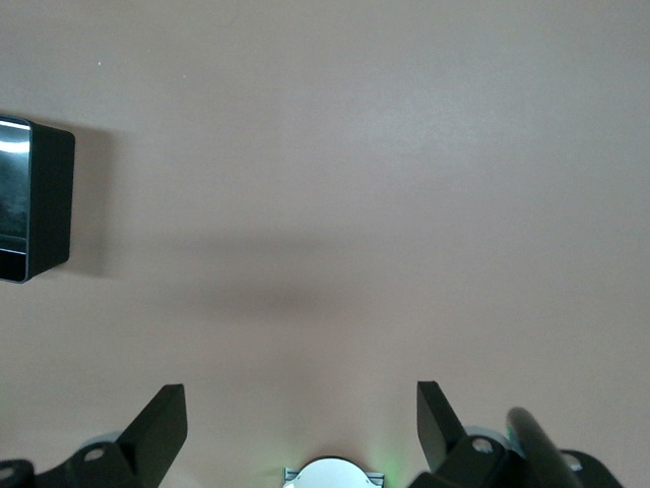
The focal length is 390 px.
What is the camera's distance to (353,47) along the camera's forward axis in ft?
1.934

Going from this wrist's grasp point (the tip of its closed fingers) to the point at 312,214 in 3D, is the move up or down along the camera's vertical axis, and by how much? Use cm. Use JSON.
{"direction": "up", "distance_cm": 11.1}

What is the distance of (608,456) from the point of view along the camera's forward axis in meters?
0.688

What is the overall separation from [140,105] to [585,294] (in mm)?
782

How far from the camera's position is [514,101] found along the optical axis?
59.0 cm

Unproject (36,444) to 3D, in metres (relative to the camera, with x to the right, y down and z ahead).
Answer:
(-0.564, 0.385, 0.755)

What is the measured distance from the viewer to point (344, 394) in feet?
2.287

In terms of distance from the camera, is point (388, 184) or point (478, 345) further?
point (478, 345)

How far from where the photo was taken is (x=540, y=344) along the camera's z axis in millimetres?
657

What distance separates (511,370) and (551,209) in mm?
278

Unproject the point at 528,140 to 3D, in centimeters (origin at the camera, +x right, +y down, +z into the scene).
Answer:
(30.8, -16.1, 59.9)

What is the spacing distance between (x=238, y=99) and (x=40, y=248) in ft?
1.237

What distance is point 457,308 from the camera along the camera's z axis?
655 mm

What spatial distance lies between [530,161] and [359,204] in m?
0.273

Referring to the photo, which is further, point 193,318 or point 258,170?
point 193,318

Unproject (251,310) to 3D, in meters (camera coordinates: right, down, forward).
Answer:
(-0.131, 0.112, 0.678)

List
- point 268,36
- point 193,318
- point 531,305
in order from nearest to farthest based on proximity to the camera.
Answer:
point 268,36
point 531,305
point 193,318

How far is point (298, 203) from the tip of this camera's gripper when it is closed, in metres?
0.493

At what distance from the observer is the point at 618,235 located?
2.023 ft

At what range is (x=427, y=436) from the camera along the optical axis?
131 millimetres

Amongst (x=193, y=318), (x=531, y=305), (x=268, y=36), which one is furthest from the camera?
(x=193, y=318)

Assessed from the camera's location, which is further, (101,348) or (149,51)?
(101,348)

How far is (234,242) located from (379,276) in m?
0.248

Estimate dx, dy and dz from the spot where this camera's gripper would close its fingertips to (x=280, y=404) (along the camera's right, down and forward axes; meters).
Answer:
(-0.074, 0.227, 0.545)

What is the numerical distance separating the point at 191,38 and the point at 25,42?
267 mm

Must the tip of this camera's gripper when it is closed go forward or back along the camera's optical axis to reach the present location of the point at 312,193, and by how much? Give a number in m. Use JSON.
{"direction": "forward", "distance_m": 0.471}

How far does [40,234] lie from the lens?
1.912ft
